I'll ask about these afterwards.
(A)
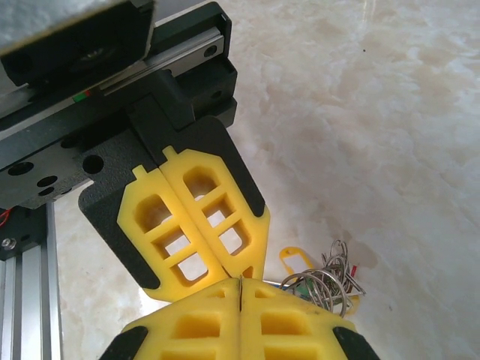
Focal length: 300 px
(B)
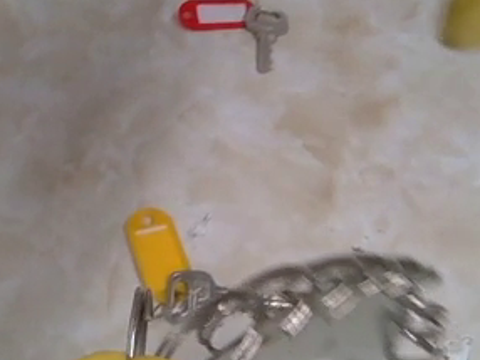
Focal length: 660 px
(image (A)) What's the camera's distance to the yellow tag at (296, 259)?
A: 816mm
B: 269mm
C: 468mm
B: 269mm
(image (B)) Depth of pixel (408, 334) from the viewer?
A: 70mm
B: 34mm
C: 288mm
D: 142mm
C: 288mm
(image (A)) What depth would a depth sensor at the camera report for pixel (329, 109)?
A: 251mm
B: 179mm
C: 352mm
C: 352mm
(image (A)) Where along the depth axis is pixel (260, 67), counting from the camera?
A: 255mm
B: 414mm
B: 414mm
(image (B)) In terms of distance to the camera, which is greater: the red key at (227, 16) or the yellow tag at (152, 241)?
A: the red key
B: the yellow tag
A: the red key
